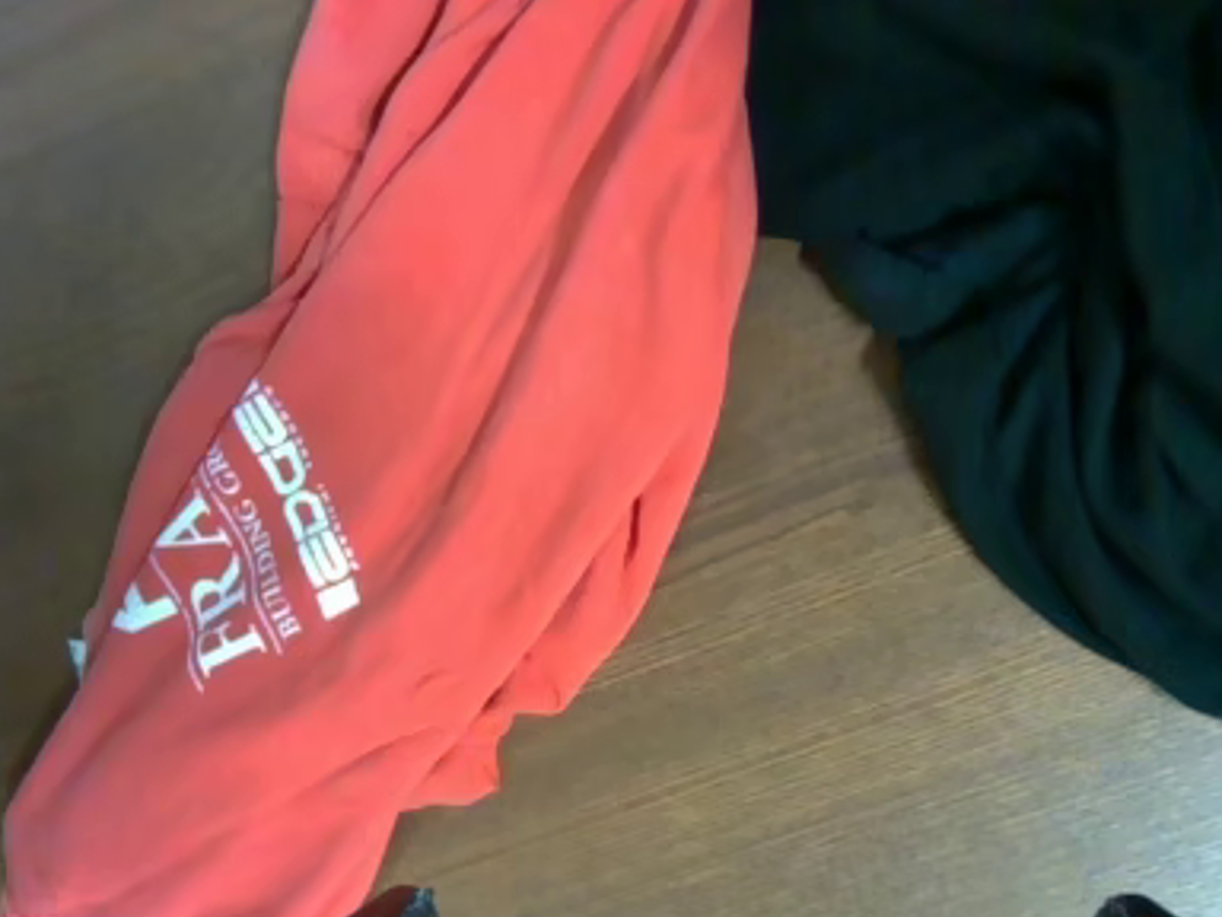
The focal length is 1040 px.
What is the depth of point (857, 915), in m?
0.363
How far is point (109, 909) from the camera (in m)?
0.366
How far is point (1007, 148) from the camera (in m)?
0.345
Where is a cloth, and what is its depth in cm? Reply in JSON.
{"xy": [434, 428], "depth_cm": 36.4}
